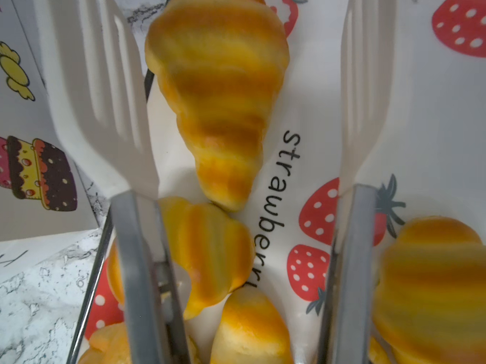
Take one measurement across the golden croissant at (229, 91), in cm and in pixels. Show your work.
Physical size: about 6.8 cm
Edge pixels: (176, 115), (286, 67)
Size in pixels = sqrt((286 - 176)^2 + (115 - 67)^2) = 120 px
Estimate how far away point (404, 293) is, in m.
0.12
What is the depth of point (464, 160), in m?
0.15
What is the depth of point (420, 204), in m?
0.15
